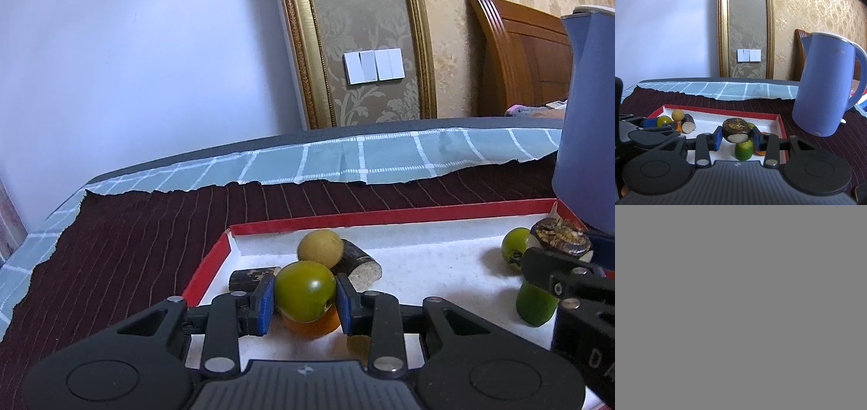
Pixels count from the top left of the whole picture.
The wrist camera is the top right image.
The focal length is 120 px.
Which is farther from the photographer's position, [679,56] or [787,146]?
[679,56]

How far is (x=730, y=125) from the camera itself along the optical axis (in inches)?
5.33

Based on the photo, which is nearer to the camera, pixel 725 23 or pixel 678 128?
pixel 678 128

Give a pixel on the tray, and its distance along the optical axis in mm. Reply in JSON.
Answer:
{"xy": [780, 124], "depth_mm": 235}

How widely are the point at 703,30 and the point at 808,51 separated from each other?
2.612 ft

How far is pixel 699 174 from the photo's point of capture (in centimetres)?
4.6

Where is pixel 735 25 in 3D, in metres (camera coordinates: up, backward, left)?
(0.518, -0.700, 0.009)

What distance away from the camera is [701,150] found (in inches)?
2.78

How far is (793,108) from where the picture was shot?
30.7 centimetres

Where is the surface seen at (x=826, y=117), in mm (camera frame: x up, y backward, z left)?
(-39, -205, -199)

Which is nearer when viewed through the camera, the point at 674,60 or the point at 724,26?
the point at 724,26

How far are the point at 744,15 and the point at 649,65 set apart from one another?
885 mm

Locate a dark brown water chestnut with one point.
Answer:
(737, 129)

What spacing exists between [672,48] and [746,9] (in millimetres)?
638

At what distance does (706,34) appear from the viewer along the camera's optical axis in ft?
2.539

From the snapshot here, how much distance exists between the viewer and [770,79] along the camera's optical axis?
571 millimetres

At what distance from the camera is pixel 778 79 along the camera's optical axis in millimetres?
976

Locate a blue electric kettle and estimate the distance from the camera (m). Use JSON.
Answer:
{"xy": [826, 85], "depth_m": 0.189}

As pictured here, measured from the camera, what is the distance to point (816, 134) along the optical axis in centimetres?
22.5

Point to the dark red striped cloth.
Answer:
[813,141]

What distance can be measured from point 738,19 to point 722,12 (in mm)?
128
